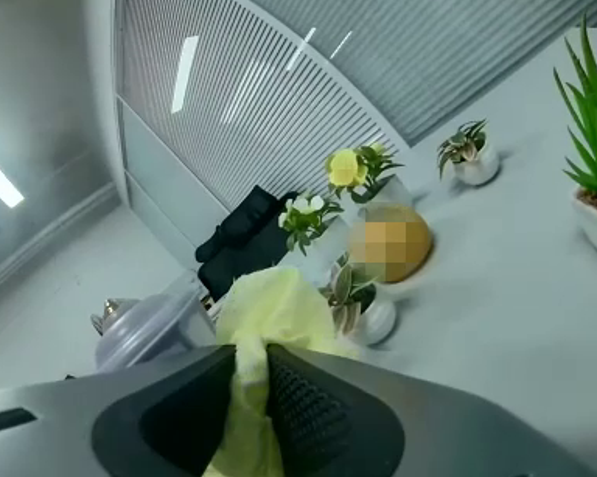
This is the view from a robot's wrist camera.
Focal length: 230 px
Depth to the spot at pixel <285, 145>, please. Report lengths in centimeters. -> approx. 96 cm
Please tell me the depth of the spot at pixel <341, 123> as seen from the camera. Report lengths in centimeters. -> approx. 78 cm
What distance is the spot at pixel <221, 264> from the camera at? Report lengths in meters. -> approx. 1.51 m
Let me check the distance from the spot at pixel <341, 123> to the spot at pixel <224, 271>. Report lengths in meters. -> approx. 1.13 m
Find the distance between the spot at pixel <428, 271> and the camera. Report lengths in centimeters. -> approx. 26 cm
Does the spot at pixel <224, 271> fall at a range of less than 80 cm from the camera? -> no
